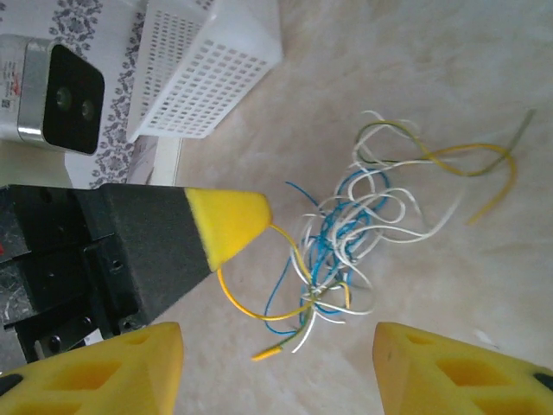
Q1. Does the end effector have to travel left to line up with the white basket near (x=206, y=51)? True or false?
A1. True

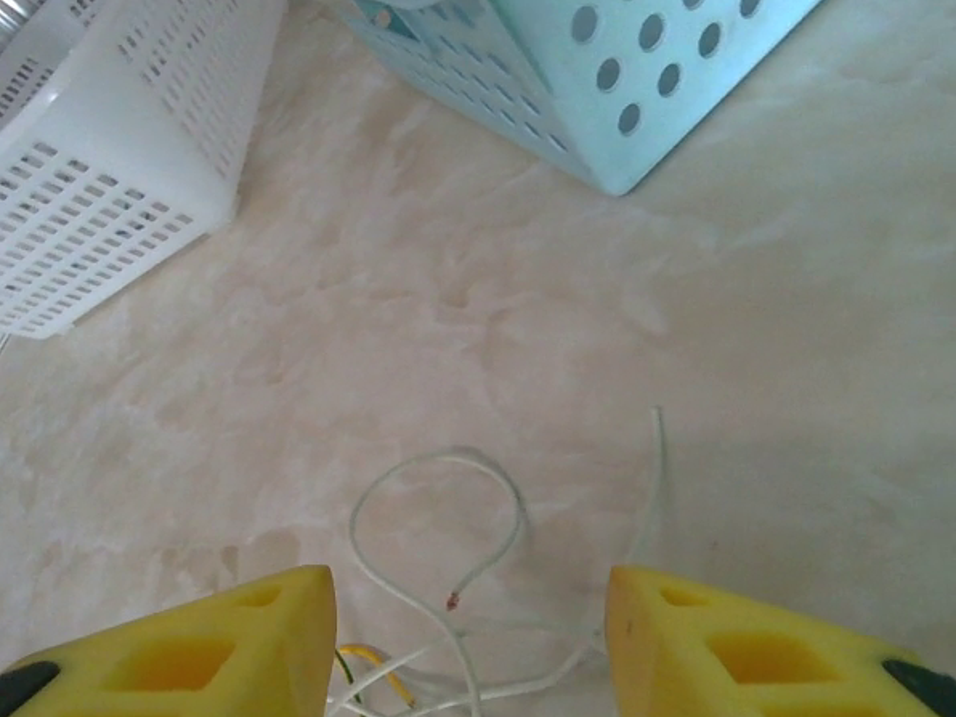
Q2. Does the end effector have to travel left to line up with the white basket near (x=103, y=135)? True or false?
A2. True

